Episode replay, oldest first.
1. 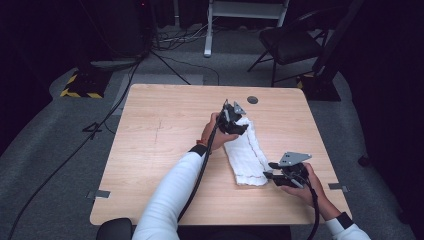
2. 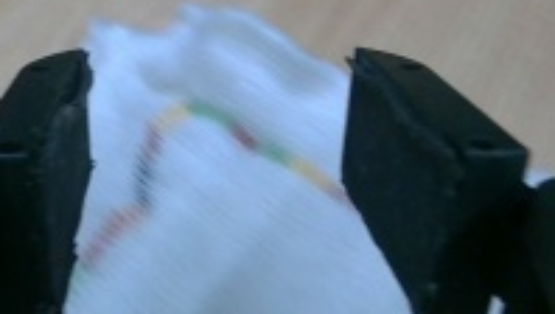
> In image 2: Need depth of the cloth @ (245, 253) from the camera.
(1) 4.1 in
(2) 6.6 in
2
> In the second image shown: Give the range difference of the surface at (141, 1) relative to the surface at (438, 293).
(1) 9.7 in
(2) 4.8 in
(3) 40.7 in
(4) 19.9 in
2
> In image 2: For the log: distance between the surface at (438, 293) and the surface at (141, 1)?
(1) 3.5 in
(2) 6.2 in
2
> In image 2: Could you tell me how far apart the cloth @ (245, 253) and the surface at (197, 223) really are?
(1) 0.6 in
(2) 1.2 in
1
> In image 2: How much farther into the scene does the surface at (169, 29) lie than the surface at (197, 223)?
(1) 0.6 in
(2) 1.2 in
2
